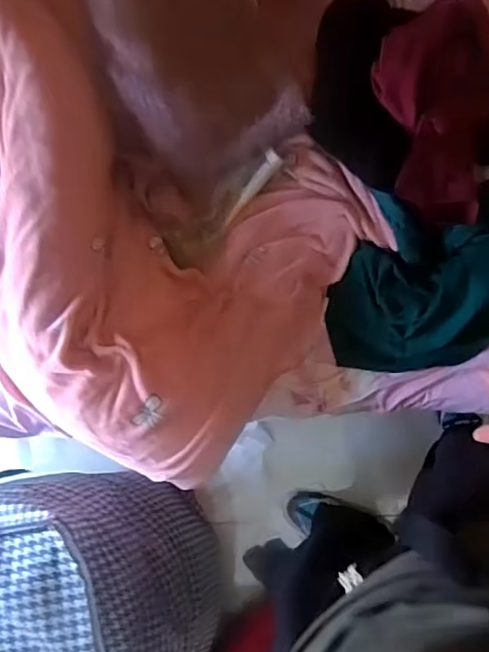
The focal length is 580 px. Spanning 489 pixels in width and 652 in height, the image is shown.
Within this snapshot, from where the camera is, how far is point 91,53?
1.095m

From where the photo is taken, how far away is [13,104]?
1004 millimetres

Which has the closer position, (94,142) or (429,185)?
(429,185)

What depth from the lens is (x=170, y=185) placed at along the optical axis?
1.073 metres

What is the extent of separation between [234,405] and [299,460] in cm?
44.2

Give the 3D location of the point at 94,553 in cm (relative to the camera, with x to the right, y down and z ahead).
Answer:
(-26.6, 41.7, 101.4)

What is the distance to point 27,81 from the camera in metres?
0.993

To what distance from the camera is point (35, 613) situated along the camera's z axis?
98.1 cm

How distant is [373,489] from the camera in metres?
1.372

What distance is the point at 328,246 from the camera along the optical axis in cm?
104.4

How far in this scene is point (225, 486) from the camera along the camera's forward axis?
1.516m

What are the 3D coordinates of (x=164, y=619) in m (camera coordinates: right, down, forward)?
(-0.166, 0.616, 1.128)

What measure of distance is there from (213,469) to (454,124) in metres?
0.717

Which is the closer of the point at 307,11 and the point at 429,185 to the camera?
the point at 429,185

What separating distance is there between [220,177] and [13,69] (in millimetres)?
334

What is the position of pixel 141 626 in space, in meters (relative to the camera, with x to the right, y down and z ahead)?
(-0.196, 0.580, 1.040)

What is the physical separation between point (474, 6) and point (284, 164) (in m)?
0.363

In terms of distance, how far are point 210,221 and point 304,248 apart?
0.562 ft

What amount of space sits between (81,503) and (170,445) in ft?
0.915

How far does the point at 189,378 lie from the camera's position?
100.3cm

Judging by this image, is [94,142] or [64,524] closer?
[64,524]
